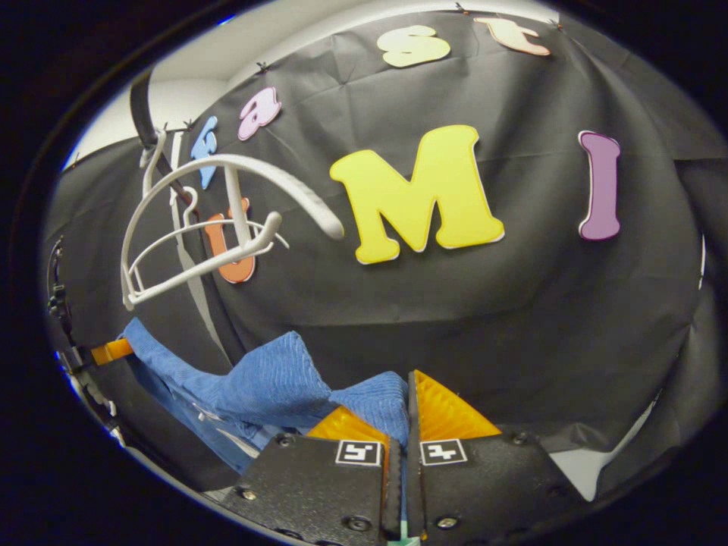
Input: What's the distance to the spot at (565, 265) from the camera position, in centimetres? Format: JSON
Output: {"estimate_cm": 41.1}
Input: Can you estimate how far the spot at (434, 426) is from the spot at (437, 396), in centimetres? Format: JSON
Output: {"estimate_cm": 2.5}
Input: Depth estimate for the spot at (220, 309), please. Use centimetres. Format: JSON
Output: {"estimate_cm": 93.7}
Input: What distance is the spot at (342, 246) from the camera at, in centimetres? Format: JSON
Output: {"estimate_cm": 62.1}
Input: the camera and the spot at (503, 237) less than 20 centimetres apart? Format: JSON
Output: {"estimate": false}
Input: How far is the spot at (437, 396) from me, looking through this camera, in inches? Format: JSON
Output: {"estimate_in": 3.9}
